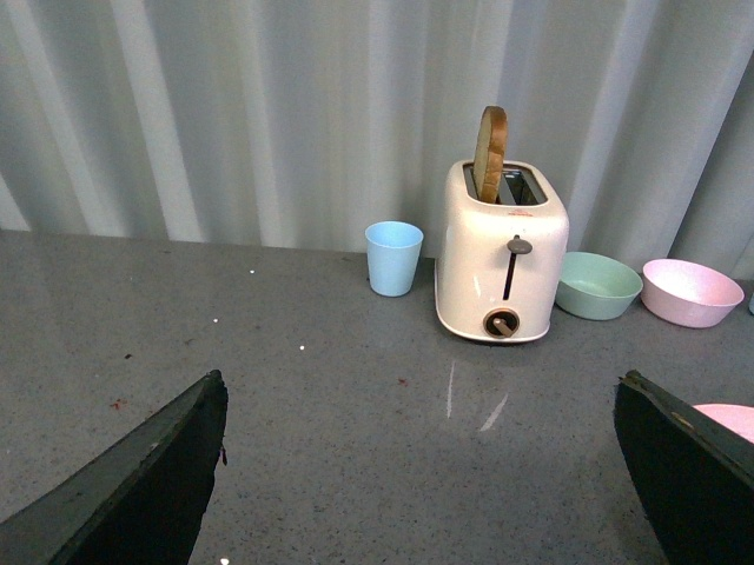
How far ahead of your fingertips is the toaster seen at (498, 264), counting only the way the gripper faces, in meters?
Around 0.368 meters.

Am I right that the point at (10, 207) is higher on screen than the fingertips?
Yes.

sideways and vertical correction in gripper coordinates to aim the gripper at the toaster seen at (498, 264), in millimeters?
Right: 121 millimeters; down: 157 millimeters.

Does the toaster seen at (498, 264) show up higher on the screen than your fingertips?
Yes.

